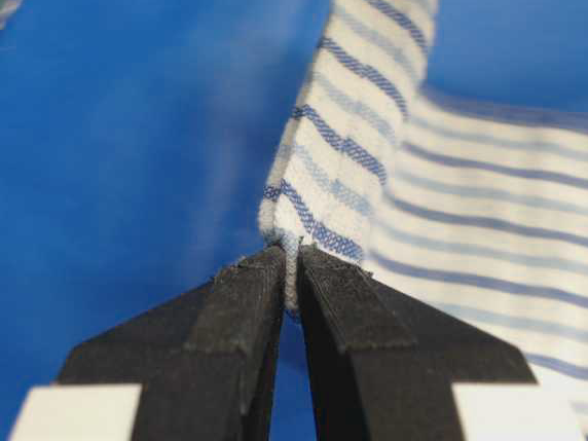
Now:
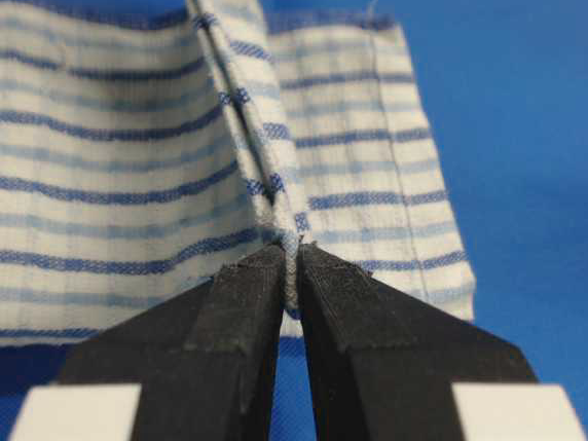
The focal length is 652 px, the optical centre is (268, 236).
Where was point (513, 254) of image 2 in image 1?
out of view
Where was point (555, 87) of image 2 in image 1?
out of view
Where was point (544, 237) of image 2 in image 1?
out of view
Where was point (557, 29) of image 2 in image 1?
out of view
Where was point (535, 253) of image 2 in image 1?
out of view
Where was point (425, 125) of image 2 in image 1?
out of view
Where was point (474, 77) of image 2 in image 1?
out of view
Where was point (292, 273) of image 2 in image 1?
moved
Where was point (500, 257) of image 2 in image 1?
out of view
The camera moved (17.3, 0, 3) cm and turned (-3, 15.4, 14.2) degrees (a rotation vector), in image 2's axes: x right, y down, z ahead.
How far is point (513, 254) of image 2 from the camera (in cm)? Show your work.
In image 1: out of view, so can't triangulate
Estimated depth ≈ 24.4 cm
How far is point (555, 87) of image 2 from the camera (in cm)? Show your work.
In image 1: out of view, so can't triangulate
Estimated depth ≈ 27.5 cm
